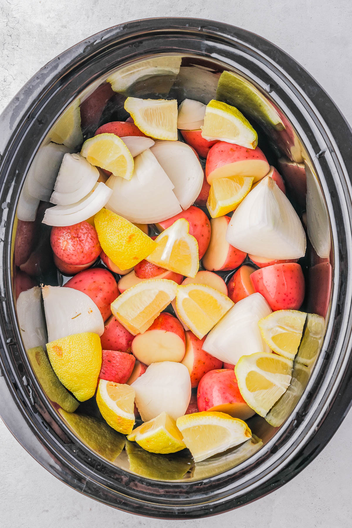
Taking depth into account, the onion wedge at [267, 225] and the spot at [195, 316] are 9.0 centimetres apart.
The camera is separated from the onion wedge at [267, 225] by 34.2 centimetres.
From the viewpoint of this photo, the lemon slice at [211, 433] is 33.1 centimetres away.
